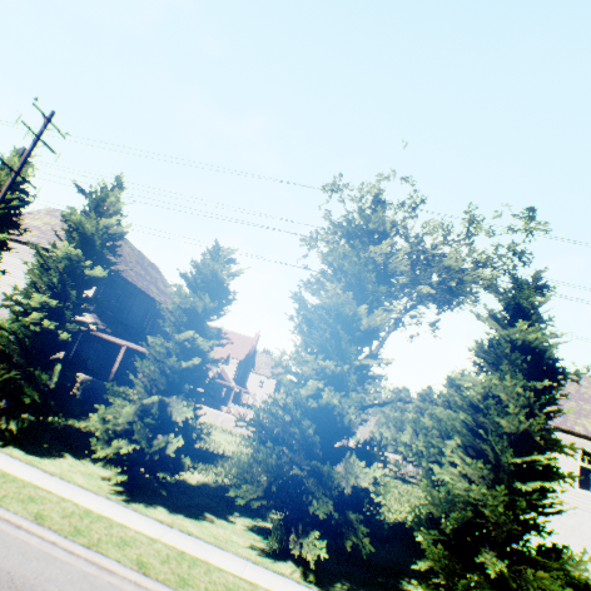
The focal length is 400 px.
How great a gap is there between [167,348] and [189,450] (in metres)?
8.68

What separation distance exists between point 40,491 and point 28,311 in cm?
678

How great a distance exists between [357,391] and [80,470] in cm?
975

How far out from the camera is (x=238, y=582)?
9.55m

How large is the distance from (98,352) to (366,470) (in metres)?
19.5

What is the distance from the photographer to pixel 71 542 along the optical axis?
8550 millimetres

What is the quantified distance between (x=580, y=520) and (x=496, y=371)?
506 inches

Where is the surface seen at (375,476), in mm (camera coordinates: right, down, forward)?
(2252, 5187, 12025)

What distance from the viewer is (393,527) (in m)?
17.9

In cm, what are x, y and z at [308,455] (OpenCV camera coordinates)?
(38, 501, 1300)

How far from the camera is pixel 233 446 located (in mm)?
23288

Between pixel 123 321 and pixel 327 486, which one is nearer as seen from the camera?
pixel 327 486

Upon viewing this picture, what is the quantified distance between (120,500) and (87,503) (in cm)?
161

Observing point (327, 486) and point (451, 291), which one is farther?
point (451, 291)

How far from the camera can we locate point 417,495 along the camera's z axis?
91.8 ft

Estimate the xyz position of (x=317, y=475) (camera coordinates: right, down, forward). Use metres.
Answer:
(0.61, 5.32, 12.31)

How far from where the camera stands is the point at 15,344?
47.6ft

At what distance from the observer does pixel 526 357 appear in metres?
13.1

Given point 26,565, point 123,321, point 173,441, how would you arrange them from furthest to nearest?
1. point 123,321
2. point 173,441
3. point 26,565

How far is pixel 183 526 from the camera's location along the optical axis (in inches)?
474

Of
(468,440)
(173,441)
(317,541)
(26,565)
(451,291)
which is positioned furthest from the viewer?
(451,291)

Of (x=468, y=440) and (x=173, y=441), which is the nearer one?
(x=468, y=440)

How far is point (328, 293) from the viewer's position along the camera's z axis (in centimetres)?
1340
